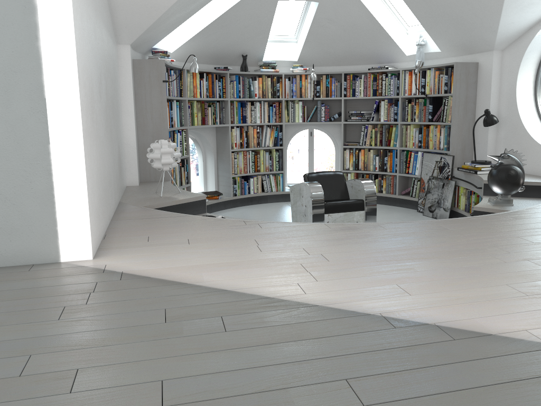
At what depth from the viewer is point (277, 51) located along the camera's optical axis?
7422mm

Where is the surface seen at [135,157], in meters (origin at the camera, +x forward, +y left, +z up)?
(5.04, 1.45, 0.34)

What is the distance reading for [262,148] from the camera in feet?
24.2

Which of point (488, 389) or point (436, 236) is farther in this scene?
point (436, 236)

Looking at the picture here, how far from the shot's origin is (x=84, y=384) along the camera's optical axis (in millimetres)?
1382

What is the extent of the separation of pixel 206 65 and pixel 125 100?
235 cm

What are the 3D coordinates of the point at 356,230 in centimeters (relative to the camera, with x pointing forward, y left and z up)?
(309, -57, -27)

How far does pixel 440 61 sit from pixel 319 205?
311 centimetres

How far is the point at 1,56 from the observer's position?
2.30 meters

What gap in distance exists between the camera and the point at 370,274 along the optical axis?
2262mm

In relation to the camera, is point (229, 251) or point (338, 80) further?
point (338, 80)

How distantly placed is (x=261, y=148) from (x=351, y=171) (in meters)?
1.49

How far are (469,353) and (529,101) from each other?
16.8 feet

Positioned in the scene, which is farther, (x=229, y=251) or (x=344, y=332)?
(x=229, y=251)

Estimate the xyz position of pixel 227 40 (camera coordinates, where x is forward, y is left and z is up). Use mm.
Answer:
(6669, 606, 2106)

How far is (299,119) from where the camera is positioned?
7517mm

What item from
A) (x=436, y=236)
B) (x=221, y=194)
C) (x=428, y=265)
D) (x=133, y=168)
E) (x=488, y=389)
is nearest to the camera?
(x=488, y=389)

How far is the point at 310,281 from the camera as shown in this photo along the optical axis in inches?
85.9

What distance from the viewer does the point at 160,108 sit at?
527cm

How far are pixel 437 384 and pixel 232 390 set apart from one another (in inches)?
23.3

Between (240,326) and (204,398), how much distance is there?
1.47 ft

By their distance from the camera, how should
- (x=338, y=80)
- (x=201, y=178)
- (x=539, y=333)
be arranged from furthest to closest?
(x=201, y=178), (x=338, y=80), (x=539, y=333)

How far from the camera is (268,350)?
5.12 ft
